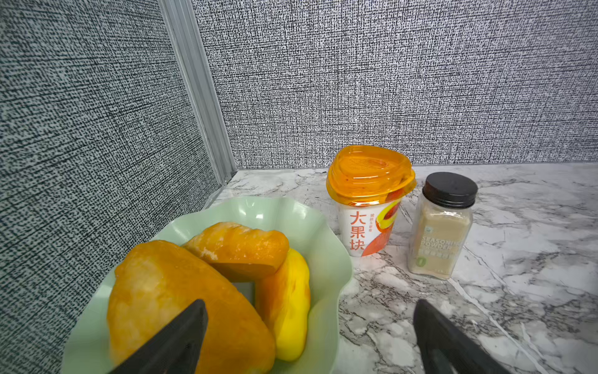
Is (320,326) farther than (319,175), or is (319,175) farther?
(319,175)

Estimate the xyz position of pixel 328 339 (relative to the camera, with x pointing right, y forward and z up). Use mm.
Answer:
(16, 144, -96)

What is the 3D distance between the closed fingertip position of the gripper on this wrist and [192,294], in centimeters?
8.3

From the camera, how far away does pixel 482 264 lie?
241 mm

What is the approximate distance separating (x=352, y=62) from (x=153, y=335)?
48.7 cm

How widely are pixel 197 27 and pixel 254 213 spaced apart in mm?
407

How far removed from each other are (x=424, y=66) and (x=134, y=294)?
1.790 feet

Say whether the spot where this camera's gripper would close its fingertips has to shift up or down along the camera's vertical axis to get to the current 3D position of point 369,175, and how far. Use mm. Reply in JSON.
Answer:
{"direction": "up", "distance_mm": 64}

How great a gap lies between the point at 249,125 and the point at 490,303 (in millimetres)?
511

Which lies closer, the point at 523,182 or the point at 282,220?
the point at 282,220

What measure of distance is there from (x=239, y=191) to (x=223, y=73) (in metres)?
0.255

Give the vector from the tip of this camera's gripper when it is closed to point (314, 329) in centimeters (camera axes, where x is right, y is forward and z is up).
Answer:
(0.7, 6.5, -5.0)

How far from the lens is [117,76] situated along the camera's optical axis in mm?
305

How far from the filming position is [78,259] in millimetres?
249

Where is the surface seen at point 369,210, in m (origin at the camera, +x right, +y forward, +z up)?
(0.066, 0.215, -0.020)

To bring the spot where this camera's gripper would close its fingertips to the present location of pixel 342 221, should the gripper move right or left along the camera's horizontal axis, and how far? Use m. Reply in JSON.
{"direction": "right", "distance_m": 0.042}

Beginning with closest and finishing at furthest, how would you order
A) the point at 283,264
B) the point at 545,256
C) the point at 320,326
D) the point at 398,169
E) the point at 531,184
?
the point at 320,326 → the point at 283,264 → the point at 398,169 → the point at 545,256 → the point at 531,184

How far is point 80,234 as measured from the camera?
25.1cm

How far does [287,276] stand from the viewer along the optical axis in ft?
0.594

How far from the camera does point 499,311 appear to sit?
199 mm

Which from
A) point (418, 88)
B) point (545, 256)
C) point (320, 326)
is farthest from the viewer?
point (418, 88)

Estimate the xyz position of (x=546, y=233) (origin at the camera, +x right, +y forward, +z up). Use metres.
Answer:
(0.311, 0.269, -0.052)

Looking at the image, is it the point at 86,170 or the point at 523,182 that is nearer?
the point at 86,170

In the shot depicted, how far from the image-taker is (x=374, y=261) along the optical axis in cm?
25.5

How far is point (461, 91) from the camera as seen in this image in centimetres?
43.8

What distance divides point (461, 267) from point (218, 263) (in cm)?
26.2

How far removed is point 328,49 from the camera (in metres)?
0.423
